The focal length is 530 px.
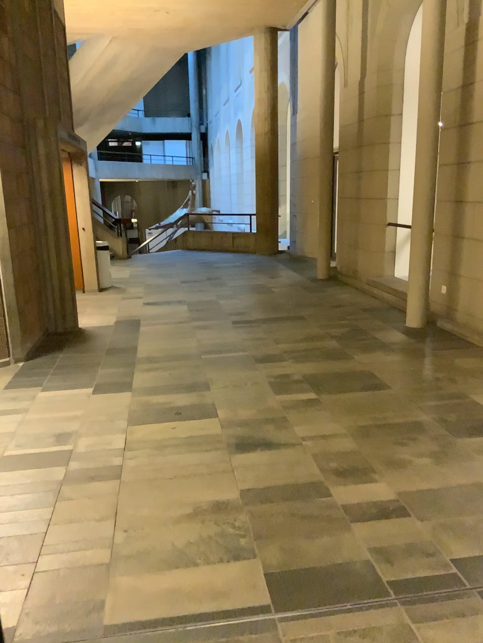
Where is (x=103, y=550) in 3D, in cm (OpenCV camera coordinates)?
(-58, 100, 226)

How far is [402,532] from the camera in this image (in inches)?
91.8

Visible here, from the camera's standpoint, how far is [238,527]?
2.39m

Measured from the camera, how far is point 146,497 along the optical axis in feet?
8.66

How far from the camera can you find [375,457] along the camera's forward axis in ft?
9.82

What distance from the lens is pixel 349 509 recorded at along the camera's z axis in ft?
8.22

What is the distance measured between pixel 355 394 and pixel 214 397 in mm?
1035

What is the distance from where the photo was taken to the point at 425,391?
155 inches

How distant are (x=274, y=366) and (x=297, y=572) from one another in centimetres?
253

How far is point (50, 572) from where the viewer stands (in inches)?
83.7

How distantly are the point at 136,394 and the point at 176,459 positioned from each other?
1.11 m

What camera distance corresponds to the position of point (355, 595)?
1.98m

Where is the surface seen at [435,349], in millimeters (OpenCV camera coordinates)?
(1788, 319, 4906)

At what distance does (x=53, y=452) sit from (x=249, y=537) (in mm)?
1400

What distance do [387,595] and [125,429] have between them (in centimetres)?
195

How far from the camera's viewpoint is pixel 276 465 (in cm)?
294

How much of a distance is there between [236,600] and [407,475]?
1.24 m

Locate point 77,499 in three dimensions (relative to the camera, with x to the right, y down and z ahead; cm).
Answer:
(-80, 91, 263)
